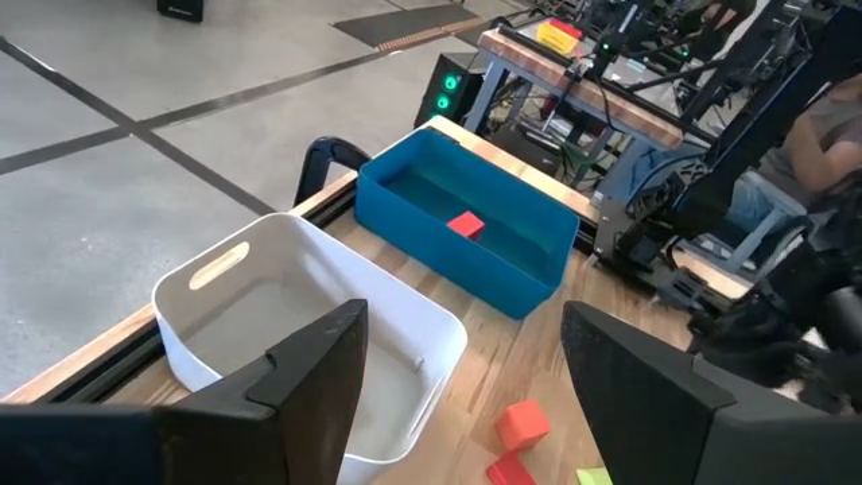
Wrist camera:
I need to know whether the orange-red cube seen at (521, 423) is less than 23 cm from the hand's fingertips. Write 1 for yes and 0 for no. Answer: 0
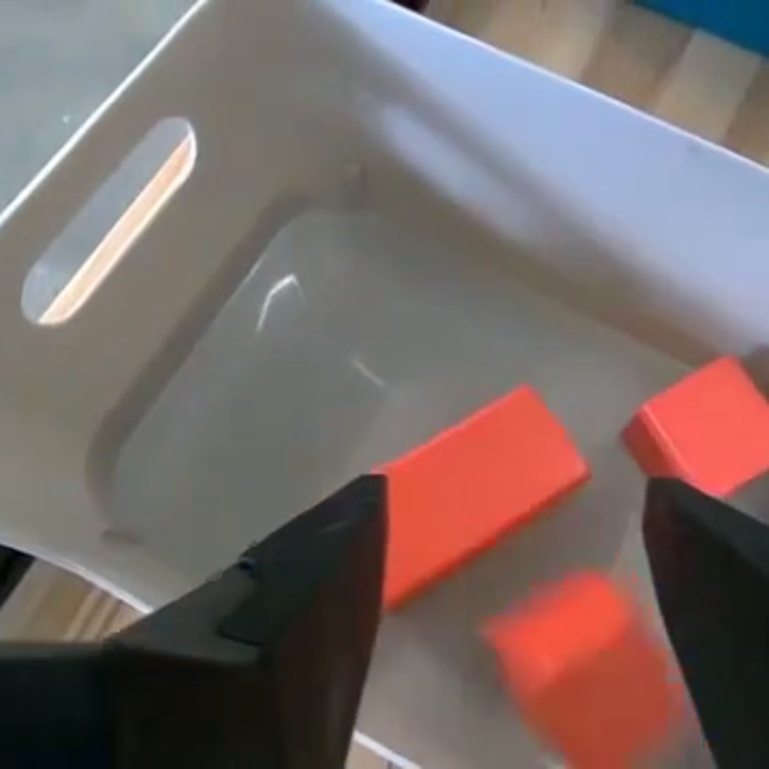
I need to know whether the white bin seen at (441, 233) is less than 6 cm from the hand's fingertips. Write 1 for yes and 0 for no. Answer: 0
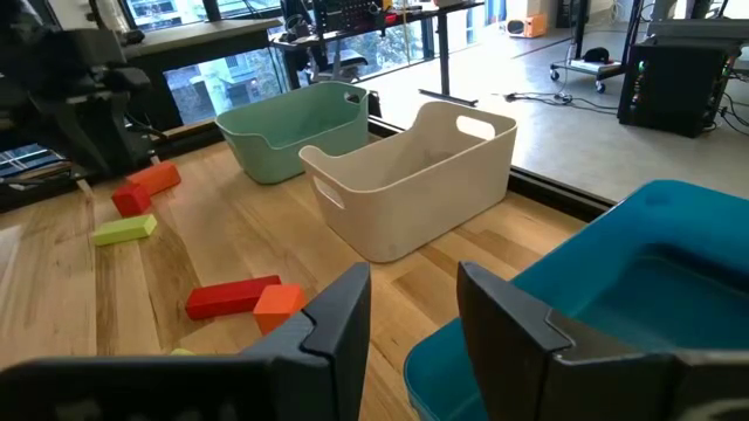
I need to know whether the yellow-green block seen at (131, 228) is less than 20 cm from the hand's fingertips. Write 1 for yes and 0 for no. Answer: 0
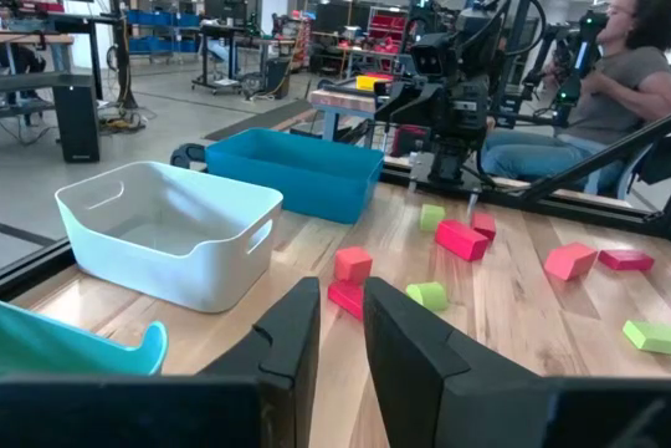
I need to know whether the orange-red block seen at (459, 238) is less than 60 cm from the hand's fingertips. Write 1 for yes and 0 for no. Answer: 1
